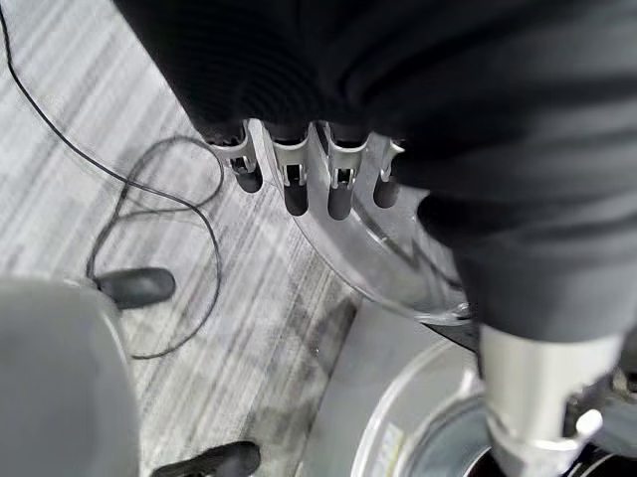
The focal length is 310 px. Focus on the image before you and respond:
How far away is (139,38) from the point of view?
67mm

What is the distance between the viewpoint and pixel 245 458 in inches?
20.12

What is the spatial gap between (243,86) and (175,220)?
51.0 centimetres

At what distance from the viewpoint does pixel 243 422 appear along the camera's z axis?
53.9cm

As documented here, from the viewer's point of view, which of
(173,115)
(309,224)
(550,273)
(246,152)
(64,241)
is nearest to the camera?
(550,273)

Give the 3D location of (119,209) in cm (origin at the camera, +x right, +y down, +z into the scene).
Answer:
(-32.9, -7.5, 49.5)

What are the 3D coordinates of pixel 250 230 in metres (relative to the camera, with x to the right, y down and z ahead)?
(-0.140, -0.049, 0.568)

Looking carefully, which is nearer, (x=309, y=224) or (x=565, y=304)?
(x=565, y=304)

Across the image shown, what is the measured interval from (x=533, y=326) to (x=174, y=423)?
1.916 feet

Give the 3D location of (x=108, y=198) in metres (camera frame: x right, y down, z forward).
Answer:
(-0.344, -0.092, 0.491)

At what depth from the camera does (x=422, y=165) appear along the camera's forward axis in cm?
6.2

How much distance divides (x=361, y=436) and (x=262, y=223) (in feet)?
1.26

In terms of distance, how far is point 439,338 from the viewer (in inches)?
15.75

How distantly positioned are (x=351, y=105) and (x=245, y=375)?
0.56m

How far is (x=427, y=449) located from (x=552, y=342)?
1.278 feet

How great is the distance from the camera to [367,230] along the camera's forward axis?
0.29 m

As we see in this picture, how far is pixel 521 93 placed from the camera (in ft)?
0.14

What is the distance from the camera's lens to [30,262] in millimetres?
447

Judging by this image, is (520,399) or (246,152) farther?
(246,152)

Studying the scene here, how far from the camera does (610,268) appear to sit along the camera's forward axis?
0.05 metres

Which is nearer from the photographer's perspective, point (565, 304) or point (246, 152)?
point (565, 304)

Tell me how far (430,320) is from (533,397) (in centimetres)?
20.1

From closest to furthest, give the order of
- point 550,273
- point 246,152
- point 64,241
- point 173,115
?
point 550,273, point 246,152, point 64,241, point 173,115
